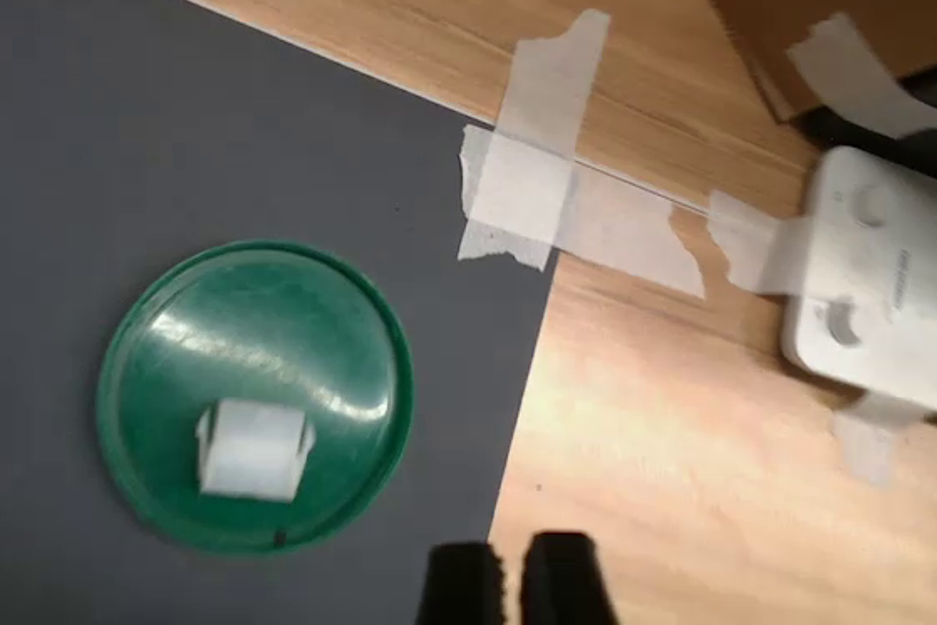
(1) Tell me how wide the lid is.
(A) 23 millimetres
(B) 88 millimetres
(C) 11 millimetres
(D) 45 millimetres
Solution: B
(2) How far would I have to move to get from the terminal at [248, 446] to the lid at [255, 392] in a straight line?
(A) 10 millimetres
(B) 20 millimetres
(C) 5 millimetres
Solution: B
